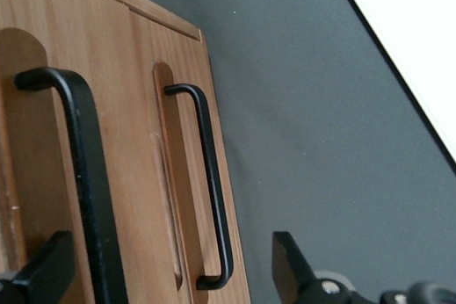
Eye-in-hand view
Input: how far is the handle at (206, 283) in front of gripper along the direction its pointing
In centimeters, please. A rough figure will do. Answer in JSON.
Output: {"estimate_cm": 10}
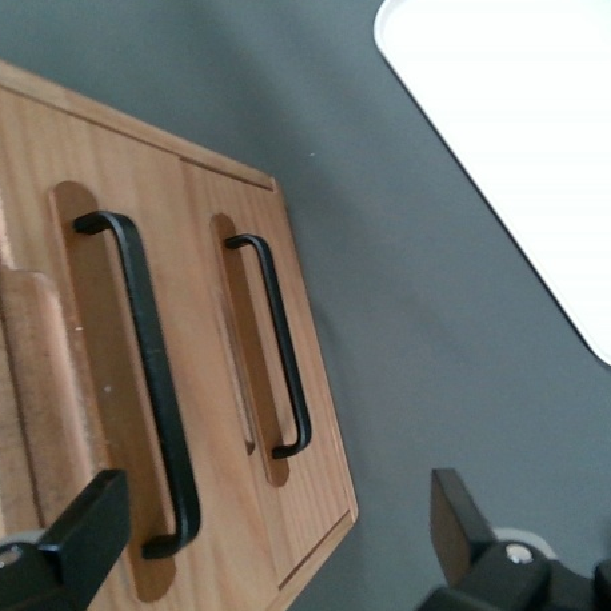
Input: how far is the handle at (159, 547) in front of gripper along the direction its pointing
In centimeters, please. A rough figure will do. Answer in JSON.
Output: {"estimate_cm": 8}
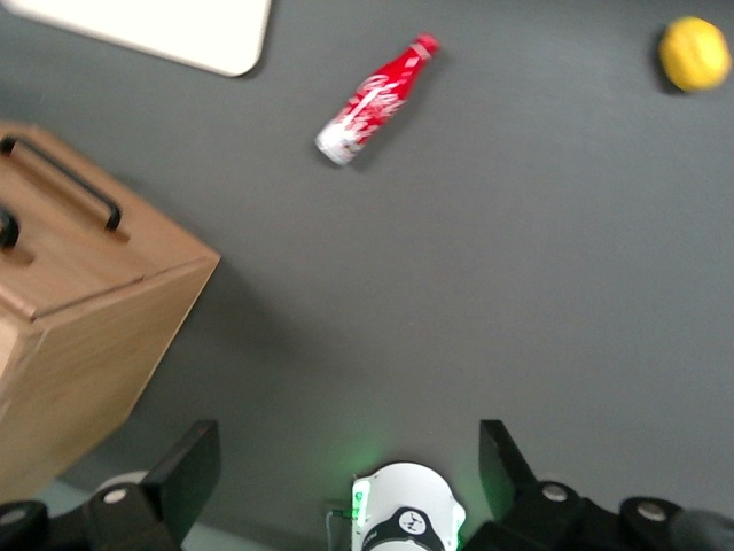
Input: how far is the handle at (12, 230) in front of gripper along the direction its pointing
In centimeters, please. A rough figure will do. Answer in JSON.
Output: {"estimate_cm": 26}
